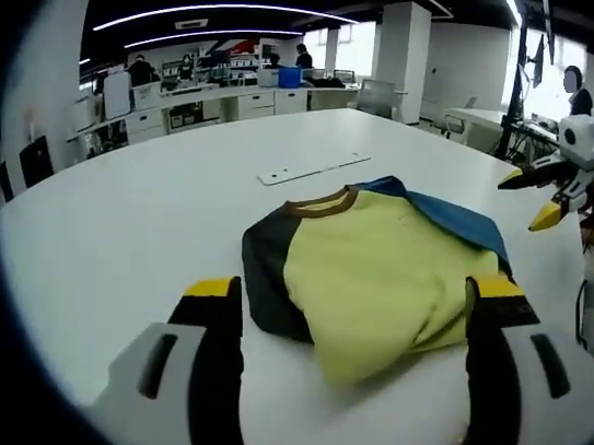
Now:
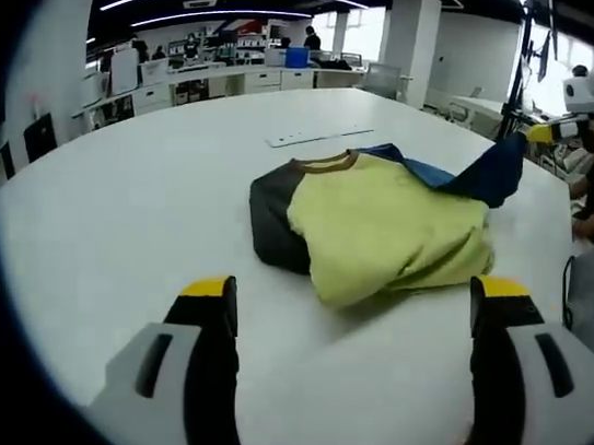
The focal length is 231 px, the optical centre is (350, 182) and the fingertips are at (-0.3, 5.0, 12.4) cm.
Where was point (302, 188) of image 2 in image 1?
[299, 238]
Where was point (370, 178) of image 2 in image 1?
[372, 220]
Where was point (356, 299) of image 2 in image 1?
[364, 373]
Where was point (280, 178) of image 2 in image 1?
[274, 227]
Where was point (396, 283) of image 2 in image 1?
[407, 353]
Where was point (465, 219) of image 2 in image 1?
[479, 267]
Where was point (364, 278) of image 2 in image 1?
[373, 349]
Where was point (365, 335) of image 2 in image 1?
[375, 404]
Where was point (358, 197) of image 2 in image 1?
[359, 245]
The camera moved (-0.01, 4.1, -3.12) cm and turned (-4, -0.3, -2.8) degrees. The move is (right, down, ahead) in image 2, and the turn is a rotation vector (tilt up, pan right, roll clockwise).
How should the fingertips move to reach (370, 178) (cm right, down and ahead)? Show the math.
Match in image 1: (372, 220)
Lens distortion: small
With the camera's turn undone = (372, 220) rotated by (4, 0.3, 2.8) degrees = (372, 205)
Parallax in y = 205 - 178 = 27 px
Pixels from centre = 205 - 182 = 23 px
Depth = (focal length * move down - pixels from centre * move ahead) / parallax = (231 * 4.1 - 23 * (-3.12)) / 27 = (947.1 - (-71.76)) / 27 = 1018.86 / 27 = 37.7 cm
Right of the camera = (x - centre x) * depth / focal length = (370 - 350) * 37.7 / 231 = 3.3 cm
Down from the camera = (y - centre y) * depth / focal length = (178 - 182) * 37.7 / 231 = -0.7 cm
From the fingertips = (right, down, depth) - fingertips = (3.3, -0.7, 37.7) - (-0.3, 5.0, 12.4) = (3.6, -5.7, 25.3) cm
Would the fingertips close on that exact spot? no
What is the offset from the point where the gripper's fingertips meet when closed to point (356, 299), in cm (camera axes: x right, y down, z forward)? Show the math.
Match in image 1: (364, 373)
Lens distortion: too large to triangulate
Depth ≈ 16.3 cm
Right of the camera ≈ 0.4 cm
Down from the camera ≈ 9.1 cm
From the fingertips = (right, down, depth) - fingertips = (0.4, 9.1, 16.3) - (-0.3, 5.0, 12.4) = (0.7, 4.1, 3.9) cm
Would the fingertips close on that exact spot? no
